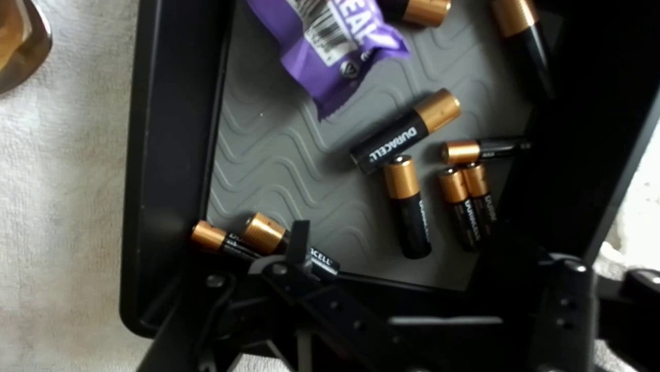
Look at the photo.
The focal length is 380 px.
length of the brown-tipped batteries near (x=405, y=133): 4.9 centimetres.
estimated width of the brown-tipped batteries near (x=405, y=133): 1.2 centimetres.
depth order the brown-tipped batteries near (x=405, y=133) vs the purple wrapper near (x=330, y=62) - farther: The brown-tipped batteries.
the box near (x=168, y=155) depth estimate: 13.6 centimetres.
